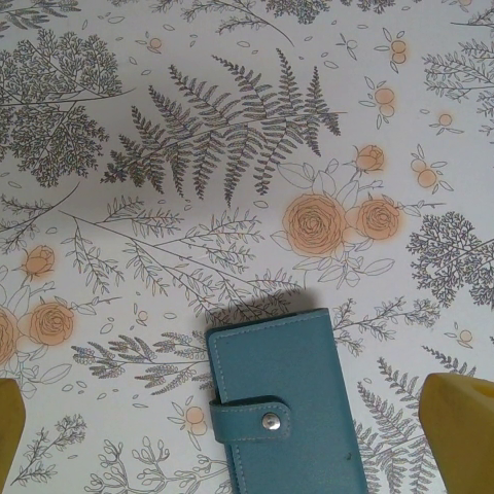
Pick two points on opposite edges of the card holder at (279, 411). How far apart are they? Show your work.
Actual span ≈ 7.6 cm
Opposite edges: (213, 426), (347, 399)
Span in the image = sqrt((347 - 213)^2 + (426 - 399)^2) = 137 px
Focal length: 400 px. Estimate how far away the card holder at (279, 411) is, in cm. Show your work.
Depth = focal length * actual span / span in the image = 400 * 7.6 / 137 = 22.2 cm
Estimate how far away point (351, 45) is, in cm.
26.8
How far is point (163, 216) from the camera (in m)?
0.26
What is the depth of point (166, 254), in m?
0.25
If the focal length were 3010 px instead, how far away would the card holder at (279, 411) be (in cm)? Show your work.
Depth = focal length * actual span / span in the image = 3010 * 7.6 / 137 = 167.0 cm
